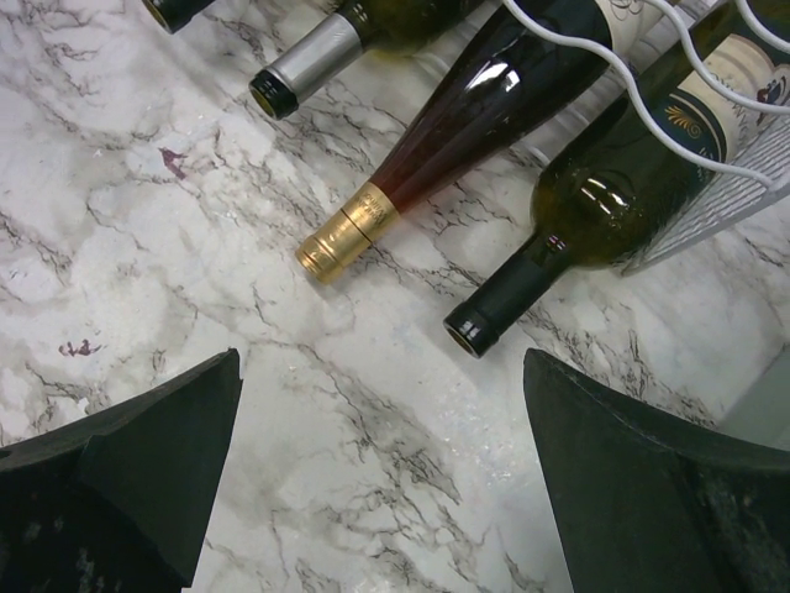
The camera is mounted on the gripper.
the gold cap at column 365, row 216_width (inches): 1.0
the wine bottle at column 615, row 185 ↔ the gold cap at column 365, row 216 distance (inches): 5.4
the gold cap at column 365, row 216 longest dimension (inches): 2.4
